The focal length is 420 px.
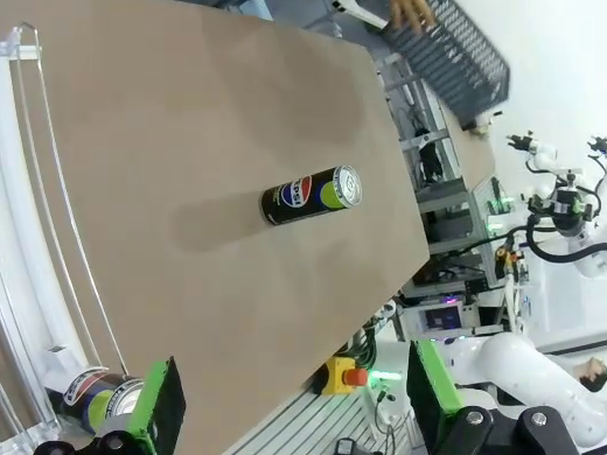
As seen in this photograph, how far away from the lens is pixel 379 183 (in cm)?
95.1

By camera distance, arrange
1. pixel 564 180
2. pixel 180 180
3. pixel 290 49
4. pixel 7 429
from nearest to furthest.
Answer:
pixel 7 429 → pixel 180 180 → pixel 290 49 → pixel 564 180

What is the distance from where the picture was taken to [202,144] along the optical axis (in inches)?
21.16

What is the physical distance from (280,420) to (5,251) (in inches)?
23.28

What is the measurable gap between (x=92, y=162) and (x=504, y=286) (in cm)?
273.3

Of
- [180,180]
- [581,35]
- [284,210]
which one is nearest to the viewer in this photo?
[180,180]

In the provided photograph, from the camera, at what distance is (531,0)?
11.279ft

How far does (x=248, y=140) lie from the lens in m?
0.611

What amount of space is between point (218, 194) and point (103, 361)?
0.859 feet

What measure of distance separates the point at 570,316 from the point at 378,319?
232.1cm

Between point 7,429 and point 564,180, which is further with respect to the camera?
point 564,180

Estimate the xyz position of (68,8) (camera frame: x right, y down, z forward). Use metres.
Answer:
(-0.272, -0.261, 0.397)

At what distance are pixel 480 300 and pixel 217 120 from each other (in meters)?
2.643

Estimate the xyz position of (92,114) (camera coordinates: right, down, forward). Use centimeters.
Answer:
(-22.9, -12.5, 41.2)

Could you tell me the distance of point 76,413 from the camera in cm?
25.3

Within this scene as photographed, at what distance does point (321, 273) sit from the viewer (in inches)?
27.37

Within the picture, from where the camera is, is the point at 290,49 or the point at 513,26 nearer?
the point at 290,49

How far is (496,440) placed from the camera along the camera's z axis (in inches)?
3.64

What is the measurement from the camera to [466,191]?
2.556 meters

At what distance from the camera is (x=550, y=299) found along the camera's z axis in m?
2.626

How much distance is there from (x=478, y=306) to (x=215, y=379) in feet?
8.716

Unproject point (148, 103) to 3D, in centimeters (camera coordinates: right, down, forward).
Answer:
(-18.7, -15.3, 47.7)

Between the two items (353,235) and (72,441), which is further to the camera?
(353,235)
